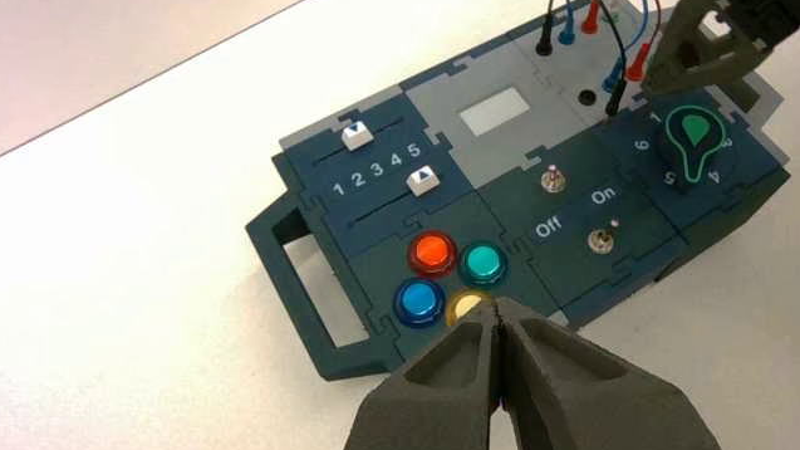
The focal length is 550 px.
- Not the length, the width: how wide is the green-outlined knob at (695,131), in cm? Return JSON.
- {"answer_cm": 3.8}
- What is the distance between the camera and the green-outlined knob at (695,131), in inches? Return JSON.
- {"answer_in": 14.6}
